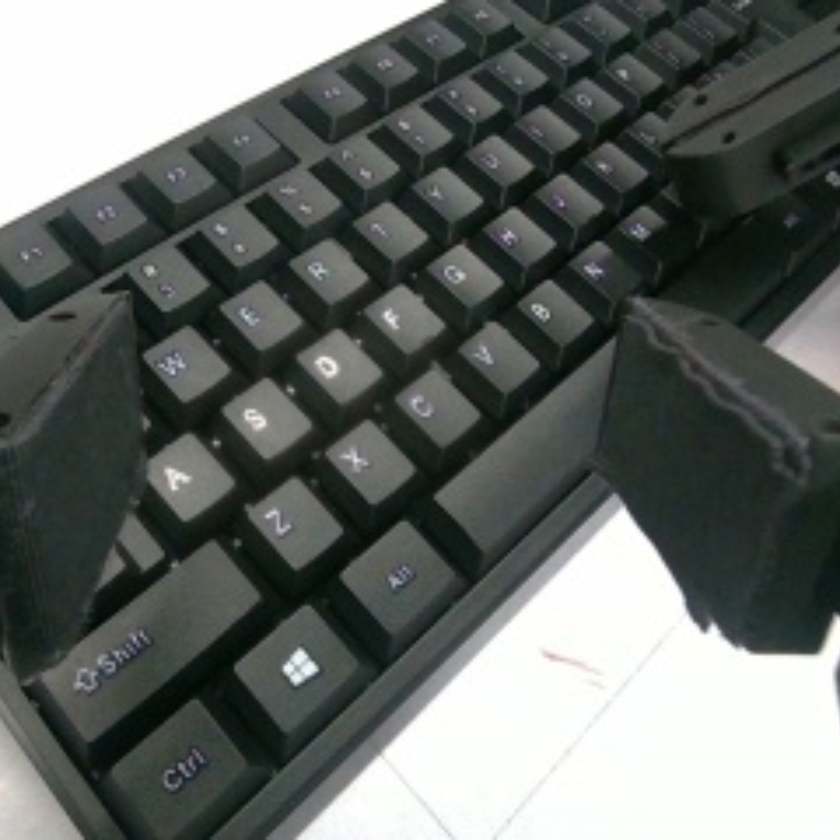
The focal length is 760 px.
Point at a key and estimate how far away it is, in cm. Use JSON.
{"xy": [397, 589], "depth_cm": 13.4}
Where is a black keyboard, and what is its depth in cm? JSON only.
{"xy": [379, 246], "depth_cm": 16.7}
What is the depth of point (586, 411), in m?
0.16
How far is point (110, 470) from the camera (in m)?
0.10
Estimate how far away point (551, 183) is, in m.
0.18
